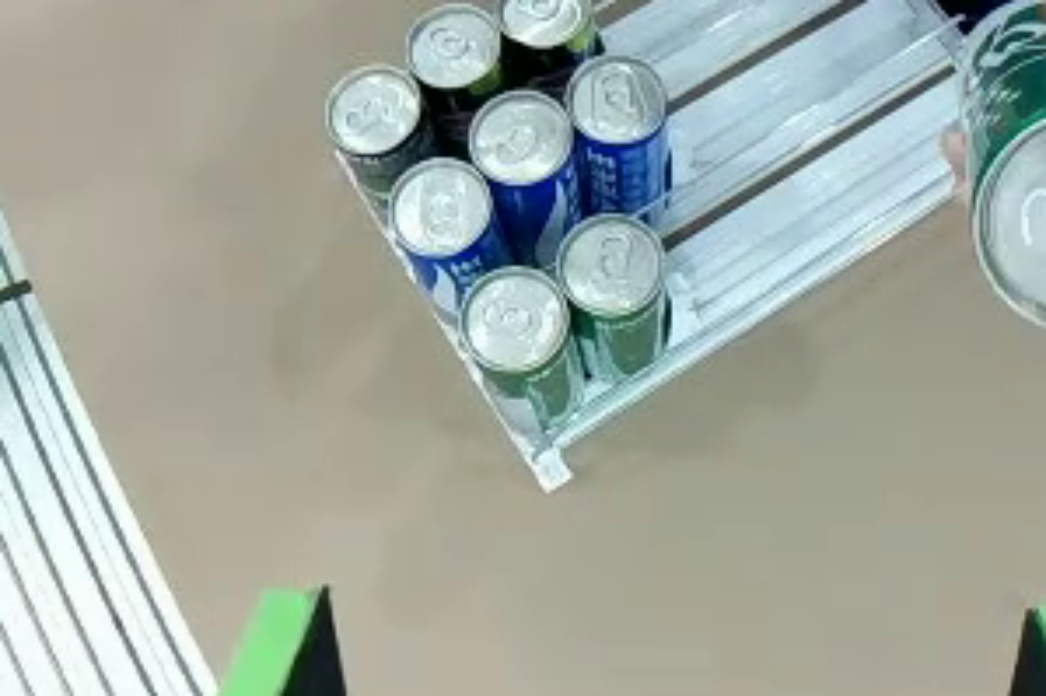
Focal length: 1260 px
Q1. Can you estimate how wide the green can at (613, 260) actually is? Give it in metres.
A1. ~0.045 m

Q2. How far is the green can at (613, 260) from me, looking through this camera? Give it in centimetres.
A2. ~59.8 cm

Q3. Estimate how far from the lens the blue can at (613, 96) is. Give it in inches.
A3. ~24.8 in

